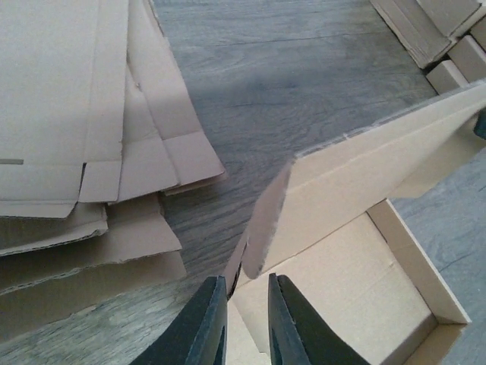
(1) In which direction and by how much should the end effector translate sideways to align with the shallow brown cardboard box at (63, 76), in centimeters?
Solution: 16.1 cm to the left
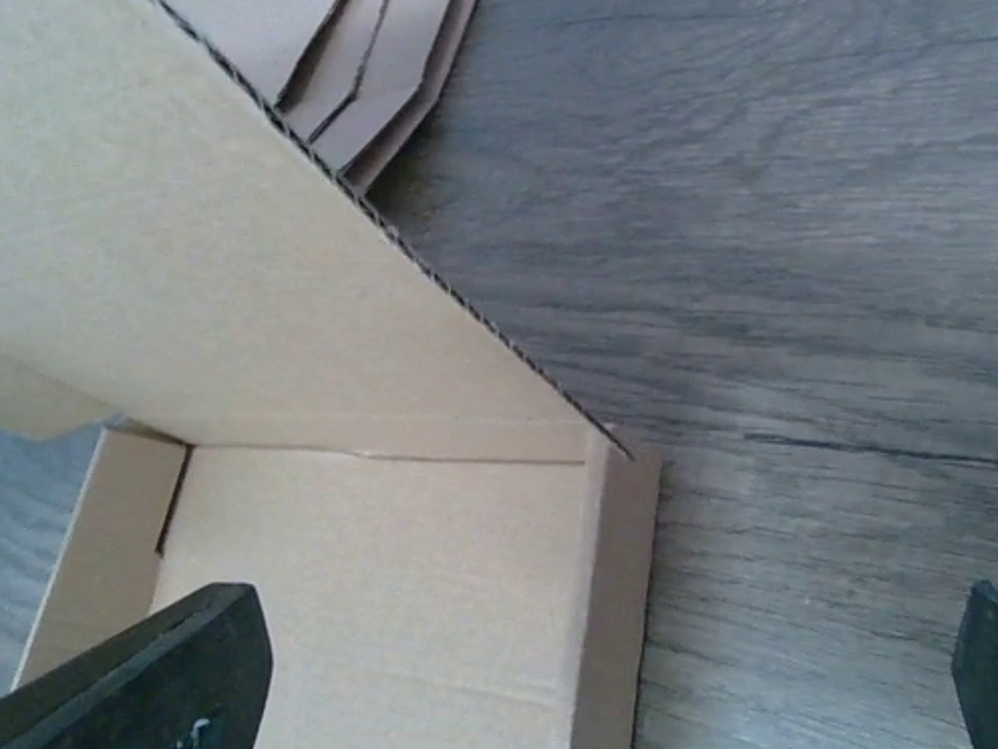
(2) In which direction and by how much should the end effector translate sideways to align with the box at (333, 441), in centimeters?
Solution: 8.8 cm to the left
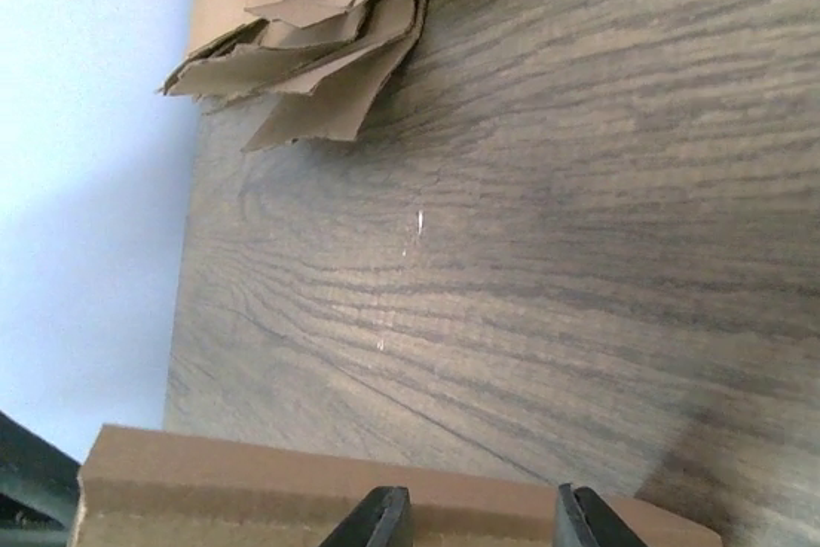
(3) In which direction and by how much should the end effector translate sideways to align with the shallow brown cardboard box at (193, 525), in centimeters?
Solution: 4.5 cm to the left
